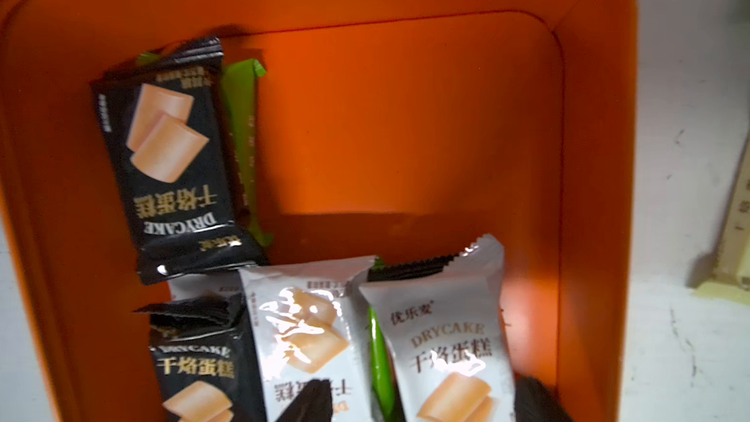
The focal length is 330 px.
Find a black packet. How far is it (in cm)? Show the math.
Pixel: (156, 102)
Endpoints: (115, 176), (226, 152)
Size in pixels = √((226 - 115)² + (176 - 152)²) = 114 px
Real size ≈ 4.3 cm
Distance from the camera = focal length × real size / size in pixels = 330 × 4.3 / 114 = 12.4 cm
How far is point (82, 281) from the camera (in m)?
0.12
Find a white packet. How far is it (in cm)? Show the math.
Pixel: (308, 306)
Endpoints: (258, 360), (369, 351)
Size in pixels = √((369 - 258)² + (360 - 351)²) = 111 px
Real size ≈ 4.3 cm
Distance from the camera = focal length × real size / size in pixels = 330 × 4.3 / 111 = 12.8 cm
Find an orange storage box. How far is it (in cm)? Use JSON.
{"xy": [442, 46], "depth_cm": 13.2}
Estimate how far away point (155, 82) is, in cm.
11.4
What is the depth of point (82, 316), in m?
0.12
